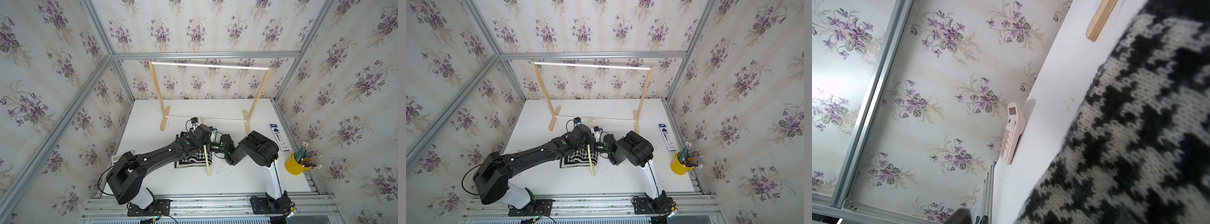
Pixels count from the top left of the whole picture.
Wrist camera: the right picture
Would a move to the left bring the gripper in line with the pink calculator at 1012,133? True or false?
true
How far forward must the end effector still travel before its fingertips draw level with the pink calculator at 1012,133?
Only counting the approach direction, the pink calculator at 1012,133 is forward of the fingertip plane by 0.324 metres.
